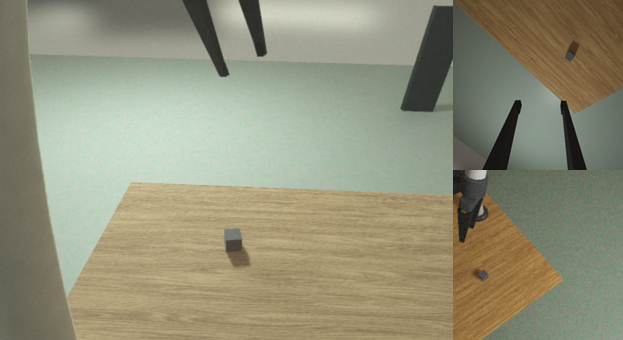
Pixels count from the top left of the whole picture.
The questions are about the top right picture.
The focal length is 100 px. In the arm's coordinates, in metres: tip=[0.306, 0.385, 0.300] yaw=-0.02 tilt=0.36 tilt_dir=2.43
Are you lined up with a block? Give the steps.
Block: pixel (570, 55)
Going straight down, the gripper lands at: (566, 58)
Gap right in the picture: about 0.015 m
Gap up in the picture: about 0.010 m
Picture right, in the arm's axes = (cos(yaw), sin(yaw)) = (cos(-0.02), sin(-0.02)) = (1.000, -0.020)
Picture up, in the arm's axes = (-sin(yaw), cos(yaw)) = (0.020, 1.000)
Move = gap right * picture right + gap up * picture up = 0.015 * (1.000, -0.020) + 0.010 * (0.020, 1.000) = (0.015, 0.010) m
Target = tip + move = (0.306, 0.385) + (0.015, 0.010) = (0.321, 0.395) m
Length of the move = sqrt(0.015^2 + 0.010^2) = 0.018 m
Lined up (within 0.02 m)? 0.018 < 0.02, so yes
